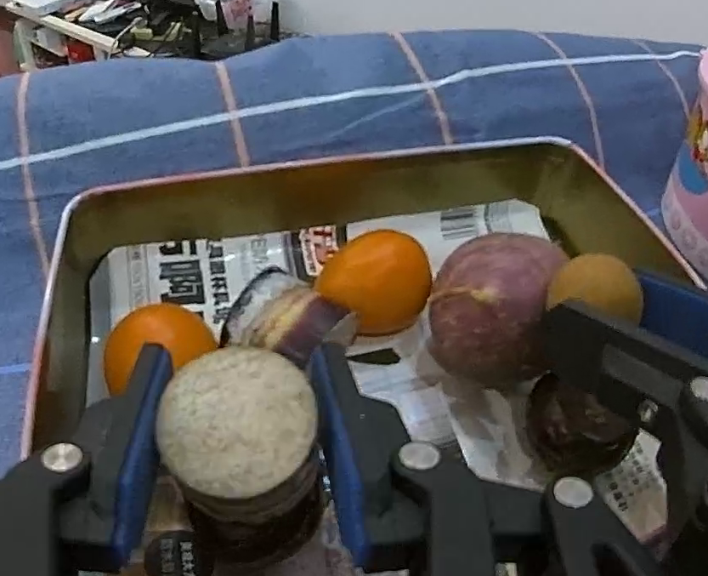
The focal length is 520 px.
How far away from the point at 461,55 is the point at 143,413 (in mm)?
215

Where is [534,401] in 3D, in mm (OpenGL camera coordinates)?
(55, -34, -149)

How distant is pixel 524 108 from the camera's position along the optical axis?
230mm

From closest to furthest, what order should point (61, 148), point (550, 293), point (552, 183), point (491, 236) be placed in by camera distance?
point (550, 293) → point (491, 236) → point (61, 148) → point (552, 183)

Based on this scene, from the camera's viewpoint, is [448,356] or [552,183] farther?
[552,183]

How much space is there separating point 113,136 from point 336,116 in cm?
9.2

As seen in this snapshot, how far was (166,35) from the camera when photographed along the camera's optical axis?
3.790 ft

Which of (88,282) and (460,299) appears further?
(88,282)

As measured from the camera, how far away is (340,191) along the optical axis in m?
0.19

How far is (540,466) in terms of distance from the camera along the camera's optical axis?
0.495ft

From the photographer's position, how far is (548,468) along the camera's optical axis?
0.15 metres

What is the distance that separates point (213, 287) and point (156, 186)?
4.3 centimetres

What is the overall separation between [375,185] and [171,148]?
0.266 ft

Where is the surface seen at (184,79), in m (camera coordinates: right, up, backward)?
(-0.069, 0.087, -0.196)

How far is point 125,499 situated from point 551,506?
67 millimetres

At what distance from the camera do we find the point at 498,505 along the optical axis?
0.08 metres

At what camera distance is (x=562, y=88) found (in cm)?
23.7

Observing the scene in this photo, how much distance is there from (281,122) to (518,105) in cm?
11.4

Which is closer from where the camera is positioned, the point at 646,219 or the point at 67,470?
the point at 67,470

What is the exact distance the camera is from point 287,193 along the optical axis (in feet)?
0.60

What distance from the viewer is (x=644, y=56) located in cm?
26.5

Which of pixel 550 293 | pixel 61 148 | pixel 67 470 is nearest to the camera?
pixel 67 470

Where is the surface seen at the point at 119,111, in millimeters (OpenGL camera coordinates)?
(-94, 71, -187)
